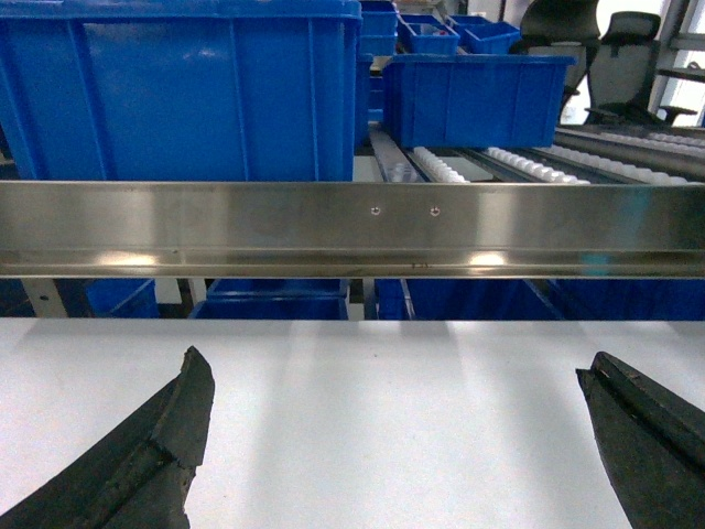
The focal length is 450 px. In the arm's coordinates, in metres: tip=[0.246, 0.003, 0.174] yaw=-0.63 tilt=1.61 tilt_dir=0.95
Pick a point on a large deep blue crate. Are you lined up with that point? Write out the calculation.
Large deep blue crate: pixel (188, 89)
Spot straight below the gripper: below the picture
Offset right in the picture ≈ -0.161 m
Offset up in the picture ≈ 0.344 m
Picture right, in the arm's axes = (cos(yaw), sin(yaw)) = (cos(-0.63), sin(-0.63)) = (0.808, -0.589)
Picture up, in the arm's axes = (-sin(yaw), cos(yaw)) = (0.589, 0.808)
Move = offset right * picture right + offset up * picture up = -0.161 * (0.808, -0.589) + 0.344 * (0.589, 0.808) = (0.073, 0.373) m
New position = tip + move = (0.246, 0.003) + (0.073, 0.373) = (0.319, 0.376) m
Length of the move = sqrt(0.073^2 + 0.373^2) = 0.380 m
Lined up (within 0.02 m)? 0.380 >= 0.02, so no
